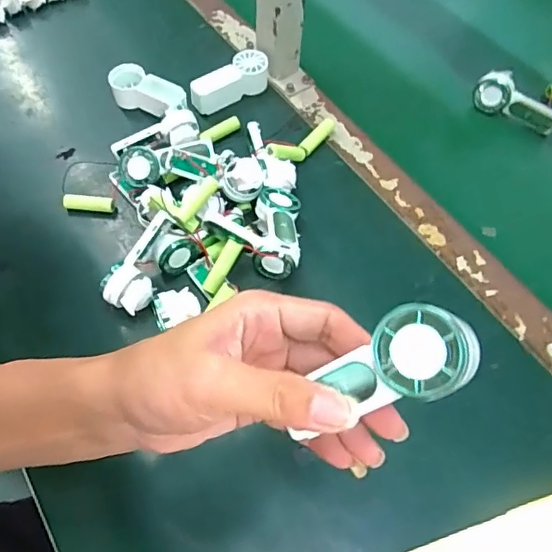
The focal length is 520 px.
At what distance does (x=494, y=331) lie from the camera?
0.480 meters

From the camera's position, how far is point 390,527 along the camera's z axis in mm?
394

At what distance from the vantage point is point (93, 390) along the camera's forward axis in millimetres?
263

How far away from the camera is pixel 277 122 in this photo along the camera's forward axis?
0.589 m

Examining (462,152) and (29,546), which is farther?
(462,152)

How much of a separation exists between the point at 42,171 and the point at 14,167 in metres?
0.037

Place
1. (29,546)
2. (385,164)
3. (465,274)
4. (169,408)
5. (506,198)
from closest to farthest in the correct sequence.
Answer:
(169,408), (29,546), (465,274), (385,164), (506,198)

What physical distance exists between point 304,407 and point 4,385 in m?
0.180

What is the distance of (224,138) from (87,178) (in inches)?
6.13

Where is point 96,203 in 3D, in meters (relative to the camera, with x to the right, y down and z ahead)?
(-0.184, -0.074, 0.520)

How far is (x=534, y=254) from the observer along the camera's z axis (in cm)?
60.1

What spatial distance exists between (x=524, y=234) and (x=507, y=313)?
0.166 m

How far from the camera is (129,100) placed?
1.929 feet

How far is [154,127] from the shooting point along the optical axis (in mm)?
546

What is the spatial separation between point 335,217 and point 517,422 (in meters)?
0.238

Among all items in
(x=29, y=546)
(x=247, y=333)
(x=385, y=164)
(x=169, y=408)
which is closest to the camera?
(x=169, y=408)

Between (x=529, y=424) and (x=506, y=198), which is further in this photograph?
(x=506, y=198)

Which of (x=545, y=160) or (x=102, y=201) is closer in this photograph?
(x=102, y=201)

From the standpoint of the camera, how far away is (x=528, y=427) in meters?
0.435

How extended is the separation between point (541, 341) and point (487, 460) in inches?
4.79

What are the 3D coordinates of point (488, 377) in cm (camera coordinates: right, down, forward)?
(17.4, 8.3, 45.1)

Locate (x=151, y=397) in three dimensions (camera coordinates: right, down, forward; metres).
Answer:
(-0.059, 0.057, 0.244)

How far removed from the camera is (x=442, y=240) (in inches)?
20.62
